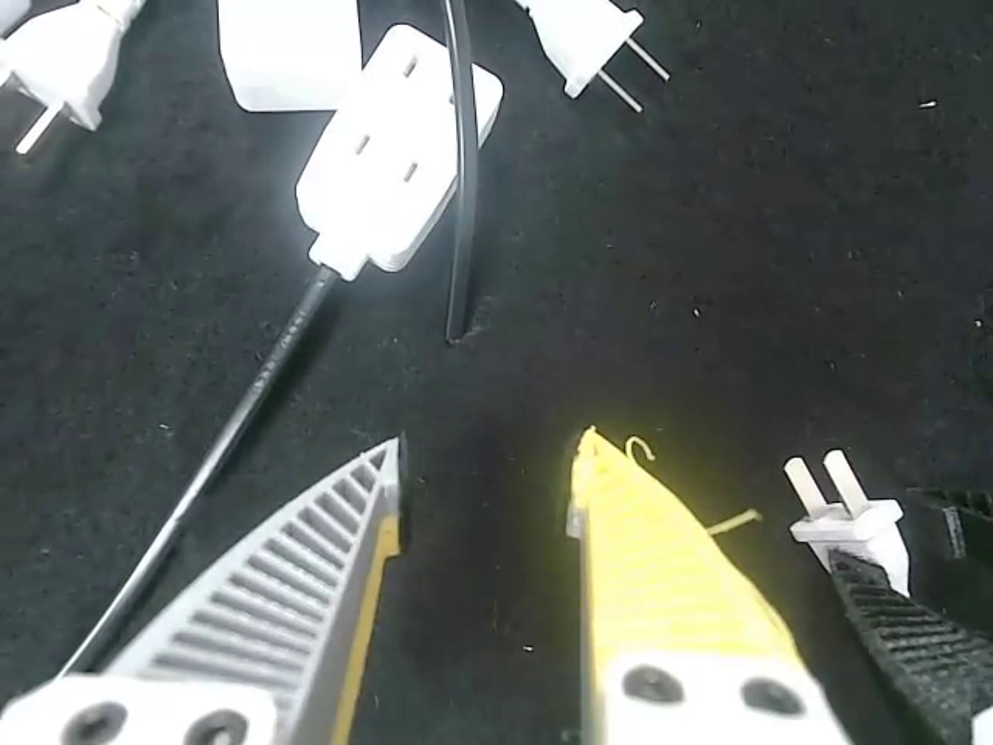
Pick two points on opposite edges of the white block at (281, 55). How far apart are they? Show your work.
Actual span ≈ 2.9 cm
Opposite edges: (222, 55), (360, 55)
Apparent span = 360 - 222 = 138 px
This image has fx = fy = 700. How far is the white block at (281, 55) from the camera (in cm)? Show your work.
Depth = focal length * actual span / apparent span = 700 * 2.9 / 138 = 14.7 cm
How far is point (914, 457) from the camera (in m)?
0.182
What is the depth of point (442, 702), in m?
0.156
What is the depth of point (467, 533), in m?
0.162
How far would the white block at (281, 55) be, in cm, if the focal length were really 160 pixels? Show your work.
Depth = focal length * actual span / apparent span = 160 * 2.9 / 138 = 3.4 cm
